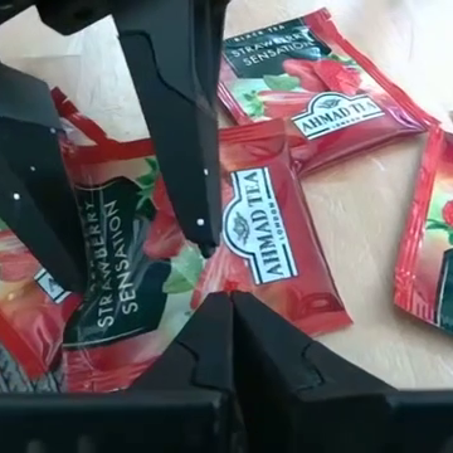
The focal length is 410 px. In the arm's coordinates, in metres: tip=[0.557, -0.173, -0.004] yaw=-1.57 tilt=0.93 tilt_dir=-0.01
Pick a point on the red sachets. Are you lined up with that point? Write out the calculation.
Red sachets: at (193, 253)
Going straight down, the gripper lands at: (224, 301)
Error right in the picture ≈ -0.008 m
Error up in the picture ≈ 0.010 m
Picture right, in the arm's axes = (cos(yaw), sin(yaw)) = (cos(-1.57), sin(-1.57)) = (0.001, -1.000)
Picture up, in the arm's axes = (-sin(yaw), cos(yaw)) = (1.000, 0.001)
Move = error right * picture right + error up * picture up = -0.008 * (0.001, -1.000) + 0.010 * (1.000, 0.001) = (0.010, 0.008) m
New position = tip + move = (0.557, -0.173) + (0.010, 0.008) = (0.567, -0.165) m
Distance to move = sqrt(0.010^2 + 0.008^2) = 0.013 m
Lined up (within 0.02 m)? 0.013 < 0.02, so yes
